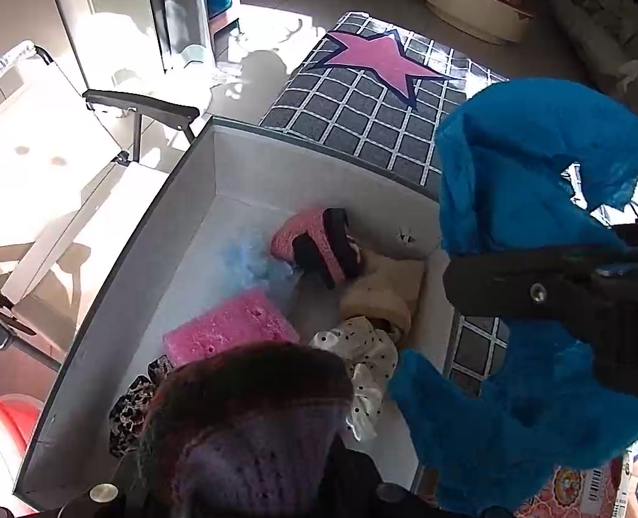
closest to cam between the spot at (300, 453) and the spot at (149, 8)?
=> spot at (300, 453)
please estimate depth for the spot at (205, 28)
Measure in centimetres. Just the number.
=> 120.3
Please give distance of the spot at (300, 453) from the spot at (135, 64). Measure in centimetres. Just the number.
=> 142.1
